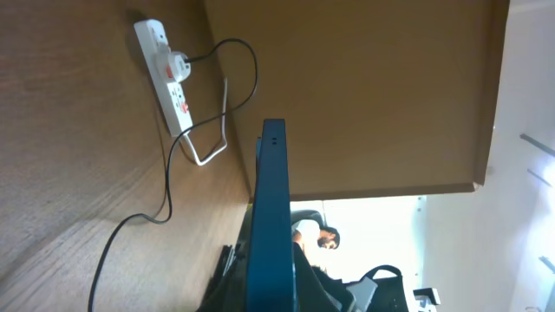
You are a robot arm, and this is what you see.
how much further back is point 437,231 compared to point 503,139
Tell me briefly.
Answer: Point 437,231 is 1.5 feet farther back.
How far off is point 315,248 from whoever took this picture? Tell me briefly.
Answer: It's 9.2 feet away.
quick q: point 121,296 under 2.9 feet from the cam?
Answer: yes
